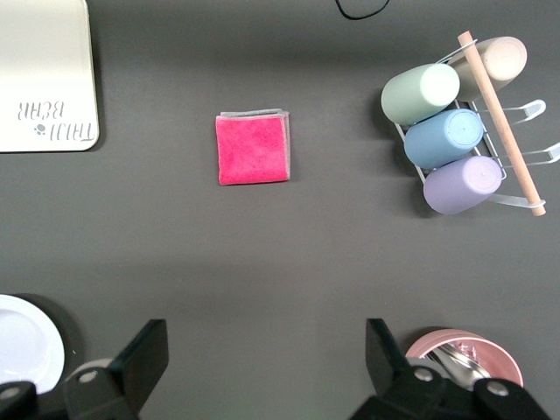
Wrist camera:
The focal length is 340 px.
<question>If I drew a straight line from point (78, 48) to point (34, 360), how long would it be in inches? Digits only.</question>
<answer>23.0</answer>
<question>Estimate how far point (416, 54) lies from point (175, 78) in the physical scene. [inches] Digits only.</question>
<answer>16.1</answer>
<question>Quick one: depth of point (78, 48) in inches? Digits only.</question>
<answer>22.6</answer>
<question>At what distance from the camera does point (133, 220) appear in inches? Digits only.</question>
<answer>24.1</answer>
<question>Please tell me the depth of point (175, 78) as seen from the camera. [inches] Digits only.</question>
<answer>22.7</answer>
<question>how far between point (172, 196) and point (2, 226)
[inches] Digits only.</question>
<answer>12.9</answer>
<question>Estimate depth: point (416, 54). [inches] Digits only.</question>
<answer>22.2</answer>
